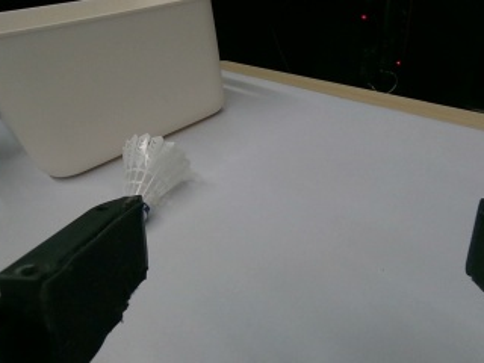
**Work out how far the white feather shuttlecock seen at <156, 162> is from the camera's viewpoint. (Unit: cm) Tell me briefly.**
The depth of the white feather shuttlecock seen at <156, 162> is 28.7 cm.

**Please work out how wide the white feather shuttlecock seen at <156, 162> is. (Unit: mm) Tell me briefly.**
The true width of the white feather shuttlecock seen at <156, 162> is 60 mm.

